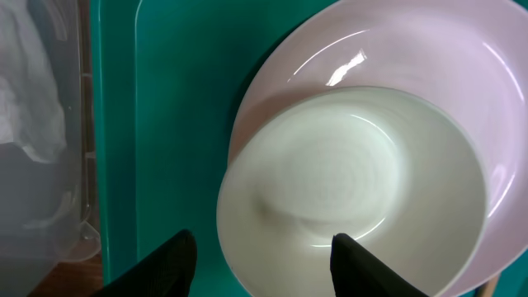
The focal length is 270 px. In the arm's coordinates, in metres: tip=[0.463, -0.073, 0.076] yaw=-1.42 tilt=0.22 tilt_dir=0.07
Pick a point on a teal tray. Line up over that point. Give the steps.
Teal tray: pixel (182, 49)
Where the gripper would land: (261, 180)
Offset right in the image ≈ -0.043 m
Offset up in the image ≈ 0.073 m
Image right, in the arm's axes = (cos(yaw), sin(yaw)) = (cos(-1.42), sin(-1.42)) = (0.150, -0.989)
Image up, in the arm's axes = (-sin(yaw), cos(yaw)) = (0.989, 0.150)
Move = offset right × image right + offset up × image up = -0.043 × (0.150, -0.989) + 0.073 × (0.989, 0.150) = (0.066, 0.053) m
New position = tip + move = (0.463, -0.073) + (0.066, 0.053) = (0.529, -0.020) m
Length of the move = √(0.066² + 0.053²) = 0.085 m
Already lined up (within 0.02 m)? 0.085 ≥ 0.02, so no
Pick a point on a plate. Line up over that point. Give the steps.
Plate: pixel (435, 49)
Where the gripper would land: (261, 180)
Offset right in the image ≈ 0.092 m
Offset up in the image ≈ 0.074 m
Image right, in the arm's axes = (cos(yaw), sin(yaw)) = (cos(-1.42), sin(-1.42)) = (0.150, -0.989)
Image up, in the arm's axes = (-sin(yaw), cos(yaw)) = (0.989, 0.150)
Move = offset right × image right + offset up × image up = 0.092 × (0.150, -0.989) + 0.074 × (0.989, 0.150) = (0.087, -0.080) m
New position = tip + move = (0.463, -0.073) + (0.087, -0.080) = (0.550, -0.153) m
Length of the move = √(0.087² + (-0.080)²) = 0.118 m
Already lined up (within 0.02 m)? 0.118 ≥ 0.02, so no
